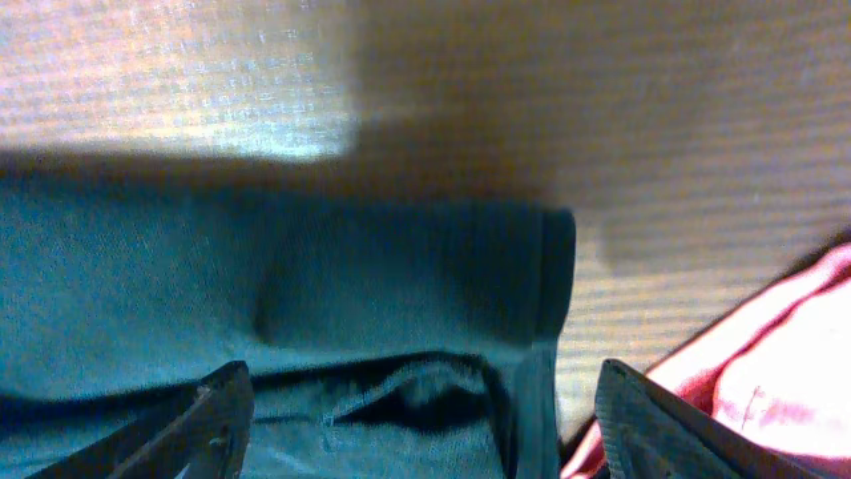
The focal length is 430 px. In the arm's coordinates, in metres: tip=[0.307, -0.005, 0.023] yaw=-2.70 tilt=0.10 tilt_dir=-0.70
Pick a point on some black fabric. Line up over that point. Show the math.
Black fabric: at (386, 306)
Where the gripper would land: (425, 332)
Gap right in the picture ≈ -0.010 m
Gap up in the picture ≈ 0.008 m
Picture right, in the arm's axes = (cos(yaw), sin(yaw)) = (cos(-2.70), sin(-2.70)) = (-0.904, -0.427)
Picture up, in the arm's axes = (-sin(yaw), cos(yaw)) = (0.427, -0.904)
Move = gap right * picture right + gap up * picture up = -0.010 * (-0.904, -0.427) + 0.008 * (0.427, -0.904) = (0.012, -0.003) m
New position = tip + move = (0.307, -0.005) + (0.012, -0.003) = (0.319, -0.008) m
Length of the move = sqrt(0.012^2 + (-0.003)^2) = 0.012 m
Already lined up (within 0.02 m)? 0.012 < 0.02, so yes
